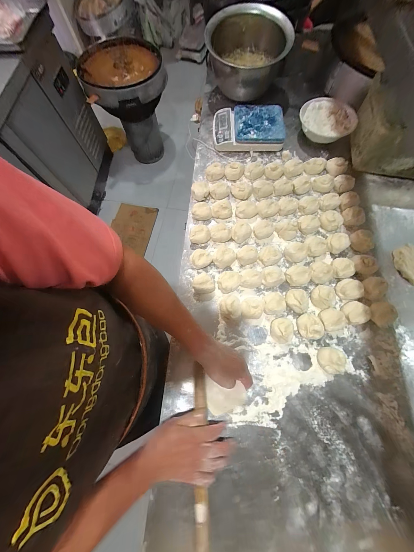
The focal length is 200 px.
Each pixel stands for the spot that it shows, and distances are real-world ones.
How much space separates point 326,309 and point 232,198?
14.76 inches

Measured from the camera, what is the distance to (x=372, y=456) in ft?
1.224

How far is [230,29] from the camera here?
1.586 feet

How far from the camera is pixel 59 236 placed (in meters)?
0.185

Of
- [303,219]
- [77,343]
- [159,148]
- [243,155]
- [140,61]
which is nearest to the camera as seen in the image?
[77,343]

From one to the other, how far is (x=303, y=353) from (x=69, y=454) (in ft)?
1.389

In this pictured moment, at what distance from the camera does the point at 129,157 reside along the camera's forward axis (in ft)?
4.701

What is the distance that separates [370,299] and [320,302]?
0.359 feet

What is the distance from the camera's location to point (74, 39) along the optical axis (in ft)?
4.618

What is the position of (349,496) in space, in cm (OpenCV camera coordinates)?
(25.8, 39.7, 35.7)

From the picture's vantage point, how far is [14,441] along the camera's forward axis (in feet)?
0.457

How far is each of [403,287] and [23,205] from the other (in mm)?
678

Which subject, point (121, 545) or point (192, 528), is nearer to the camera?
point (192, 528)

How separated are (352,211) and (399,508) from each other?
1.922 ft

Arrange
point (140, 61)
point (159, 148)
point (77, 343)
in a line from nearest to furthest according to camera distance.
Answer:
point (77, 343)
point (140, 61)
point (159, 148)

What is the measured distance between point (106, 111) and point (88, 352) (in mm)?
1376

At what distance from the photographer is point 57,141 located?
1.122 meters

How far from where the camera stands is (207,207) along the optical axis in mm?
526

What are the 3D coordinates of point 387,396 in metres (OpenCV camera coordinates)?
(0.363, 0.242, 0.398)

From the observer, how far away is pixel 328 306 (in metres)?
0.443

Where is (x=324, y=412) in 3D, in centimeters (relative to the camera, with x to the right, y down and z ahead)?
(23.8, 27.7, 39.9)

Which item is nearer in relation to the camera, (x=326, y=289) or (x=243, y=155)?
(x=326, y=289)

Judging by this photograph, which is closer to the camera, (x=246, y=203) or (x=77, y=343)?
(x=77, y=343)
